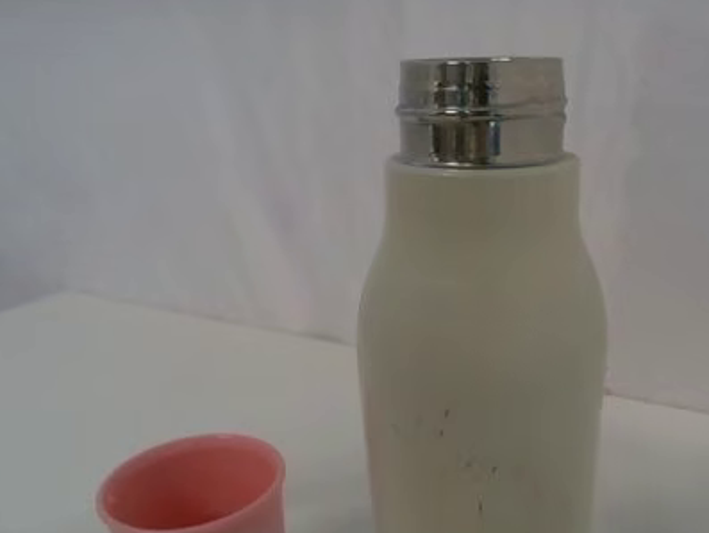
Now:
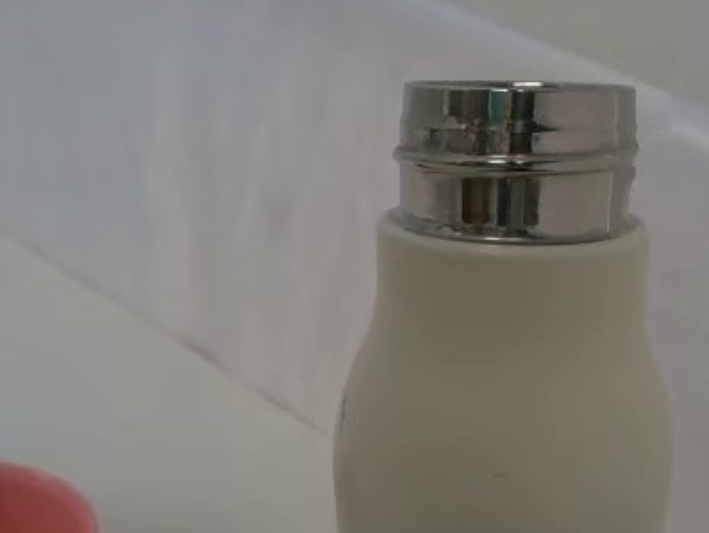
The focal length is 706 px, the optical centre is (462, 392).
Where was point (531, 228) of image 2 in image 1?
moved
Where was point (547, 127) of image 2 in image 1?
moved
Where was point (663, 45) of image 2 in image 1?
out of view
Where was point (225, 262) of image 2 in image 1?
[315, 247]
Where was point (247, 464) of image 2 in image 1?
hidden
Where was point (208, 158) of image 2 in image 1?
[266, 162]
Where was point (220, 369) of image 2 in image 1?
[347, 344]
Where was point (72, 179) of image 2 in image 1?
[169, 233]
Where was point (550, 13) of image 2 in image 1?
out of view
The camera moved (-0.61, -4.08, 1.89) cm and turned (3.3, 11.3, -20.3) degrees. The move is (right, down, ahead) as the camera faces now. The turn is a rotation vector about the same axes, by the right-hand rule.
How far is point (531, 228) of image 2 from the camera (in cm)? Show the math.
Match in image 1: it moved, so can't triangulate
Estimated depth ≈ 10.3 cm
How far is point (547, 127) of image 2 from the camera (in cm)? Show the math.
Match in image 1: it moved, so can't triangulate
Estimated depth ≈ 10.0 cm
